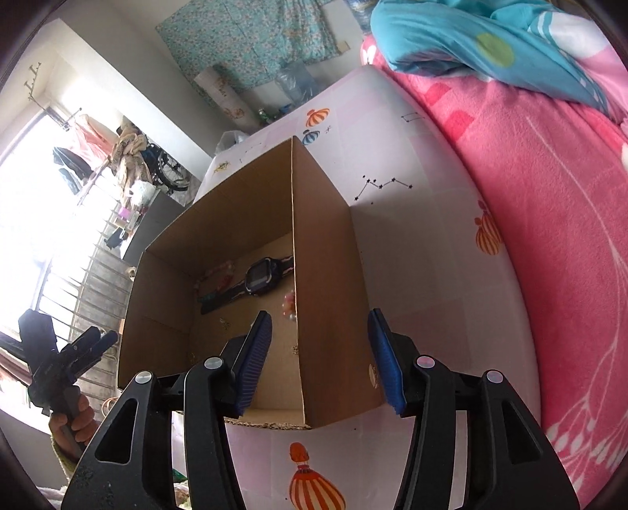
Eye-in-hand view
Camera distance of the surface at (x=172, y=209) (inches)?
54.0 inches
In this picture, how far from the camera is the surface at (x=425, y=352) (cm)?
14.2 centimeters
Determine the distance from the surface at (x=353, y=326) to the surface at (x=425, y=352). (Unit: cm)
5.5 centimeters
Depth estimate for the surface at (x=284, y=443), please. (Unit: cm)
15.6 centimeters
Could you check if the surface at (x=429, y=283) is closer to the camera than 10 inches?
yes
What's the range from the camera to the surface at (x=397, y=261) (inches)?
7.1 inches
